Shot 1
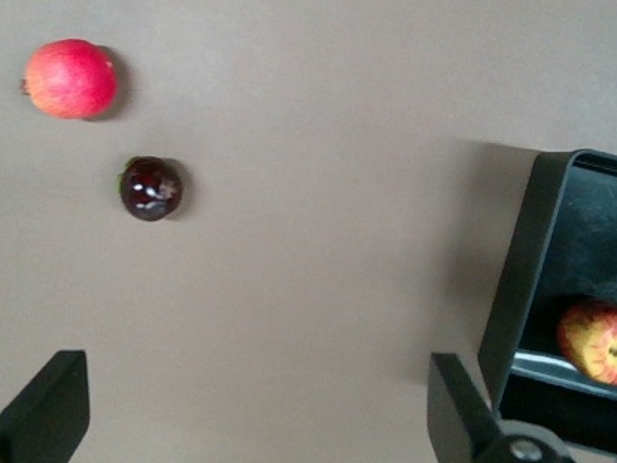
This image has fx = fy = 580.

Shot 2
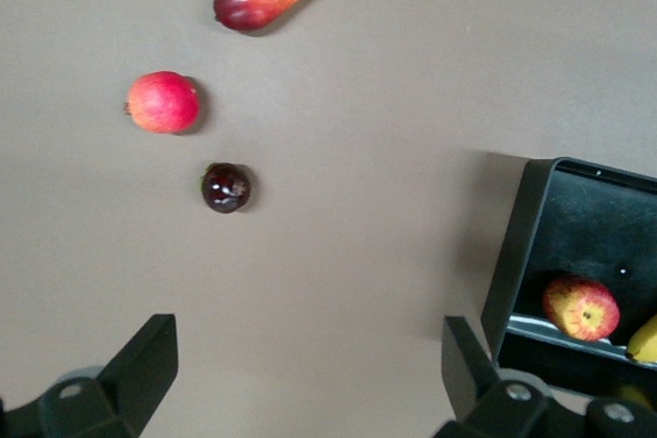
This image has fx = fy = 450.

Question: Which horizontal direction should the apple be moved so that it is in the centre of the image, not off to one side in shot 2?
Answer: Left

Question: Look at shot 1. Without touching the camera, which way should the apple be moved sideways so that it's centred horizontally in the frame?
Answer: Left

